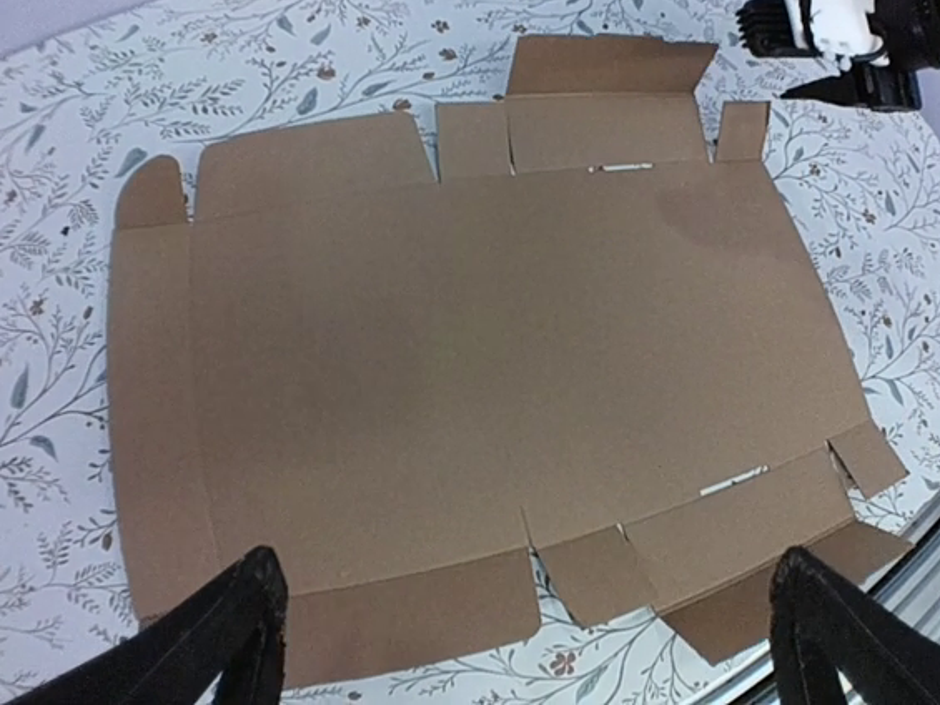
fingertip plane to the cardboard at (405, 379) (cm):
22.5
lateral correction for the cardboard (cm; use signs: + is left):
+7.6
